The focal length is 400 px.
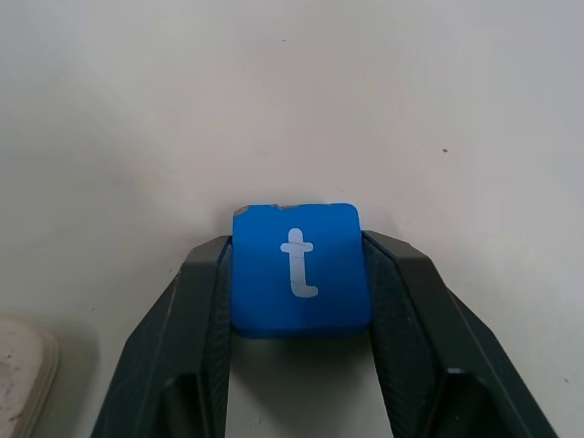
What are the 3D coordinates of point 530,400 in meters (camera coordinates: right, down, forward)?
(0.035, 0.027, 0.059)

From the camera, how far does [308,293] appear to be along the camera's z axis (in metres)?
0.09

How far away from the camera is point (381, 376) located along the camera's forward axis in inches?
3.19

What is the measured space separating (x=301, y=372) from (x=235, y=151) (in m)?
0.07

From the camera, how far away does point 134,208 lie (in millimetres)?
110

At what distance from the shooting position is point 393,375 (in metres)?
0.07

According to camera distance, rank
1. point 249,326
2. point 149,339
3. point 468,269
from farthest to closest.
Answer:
1. point 468,269
2. point 249,326
3. point 149,339

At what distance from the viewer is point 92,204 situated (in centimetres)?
11.0

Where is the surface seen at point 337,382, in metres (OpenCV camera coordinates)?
(0.011, 0.040, 0.096)

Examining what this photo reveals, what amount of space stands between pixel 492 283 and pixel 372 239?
42 mm

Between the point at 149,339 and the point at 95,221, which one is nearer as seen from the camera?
the point at 149,339

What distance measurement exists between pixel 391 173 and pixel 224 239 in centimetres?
5.8

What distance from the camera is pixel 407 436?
0.228 feet

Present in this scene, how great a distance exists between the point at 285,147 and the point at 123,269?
0.195 ft

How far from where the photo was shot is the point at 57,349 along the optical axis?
9.1cm

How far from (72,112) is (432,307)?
0.401ft

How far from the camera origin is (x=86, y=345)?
9.2 cm

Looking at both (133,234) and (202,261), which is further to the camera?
(133,234)

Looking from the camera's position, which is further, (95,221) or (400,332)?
(95,221)

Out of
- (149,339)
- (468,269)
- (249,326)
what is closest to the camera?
(149,339)

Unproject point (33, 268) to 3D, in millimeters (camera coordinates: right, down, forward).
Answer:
(-67, 13, 100)

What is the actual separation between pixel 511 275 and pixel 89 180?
0.404ft

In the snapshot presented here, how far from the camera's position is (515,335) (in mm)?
104
